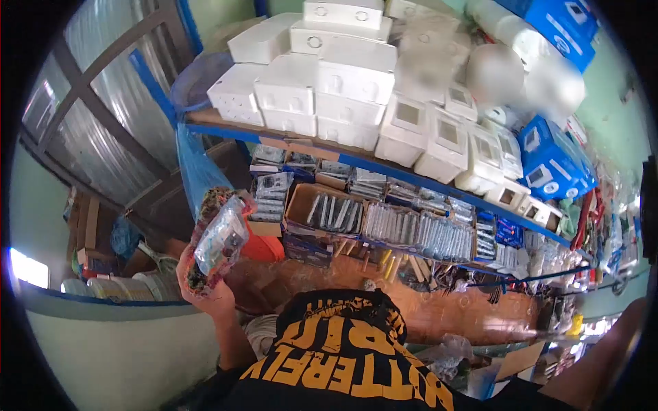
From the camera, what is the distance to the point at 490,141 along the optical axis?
301 mm

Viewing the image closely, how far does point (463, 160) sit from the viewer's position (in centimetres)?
27.5

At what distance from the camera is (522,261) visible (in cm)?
72.5

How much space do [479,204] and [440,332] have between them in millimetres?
1485

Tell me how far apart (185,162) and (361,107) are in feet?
1.478

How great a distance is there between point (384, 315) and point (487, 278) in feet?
4.288

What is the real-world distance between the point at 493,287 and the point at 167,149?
2.353 metres

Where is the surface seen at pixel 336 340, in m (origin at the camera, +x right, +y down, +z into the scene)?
(0.002, 0.225, 0.312)

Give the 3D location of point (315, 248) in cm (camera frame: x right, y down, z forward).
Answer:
(-11.6, 22.8, 121.9)

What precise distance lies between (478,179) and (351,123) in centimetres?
22.8

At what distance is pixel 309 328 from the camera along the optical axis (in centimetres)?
35.3

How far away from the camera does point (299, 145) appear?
340 millimetres

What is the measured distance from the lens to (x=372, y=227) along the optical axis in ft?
2.577

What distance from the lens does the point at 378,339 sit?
0.308 m

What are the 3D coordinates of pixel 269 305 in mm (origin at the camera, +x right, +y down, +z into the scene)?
(-455, 669, 1304)

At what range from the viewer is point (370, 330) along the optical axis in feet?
1.124

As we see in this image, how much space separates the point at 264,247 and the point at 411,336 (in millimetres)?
1255

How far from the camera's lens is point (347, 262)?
1498 mm
